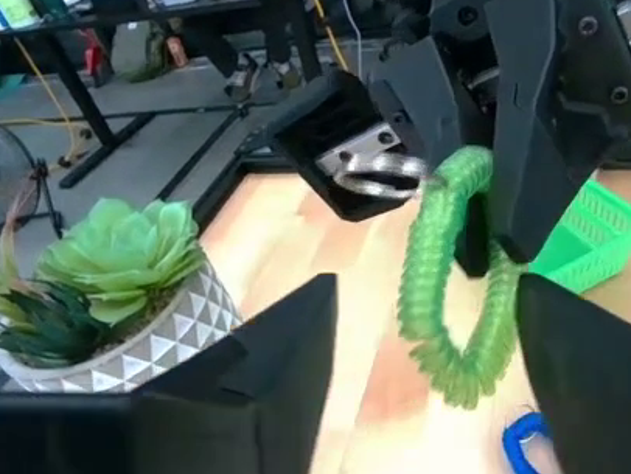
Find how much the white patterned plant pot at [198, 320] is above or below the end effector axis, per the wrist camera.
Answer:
11.7 cm down.
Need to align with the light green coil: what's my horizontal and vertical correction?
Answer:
0.9 cm to the right, 1.6 cm down.
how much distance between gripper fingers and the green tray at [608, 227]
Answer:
35.0 cm.
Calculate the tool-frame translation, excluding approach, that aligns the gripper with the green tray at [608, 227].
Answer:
17.4 cm to the right, 9.8 cm down.
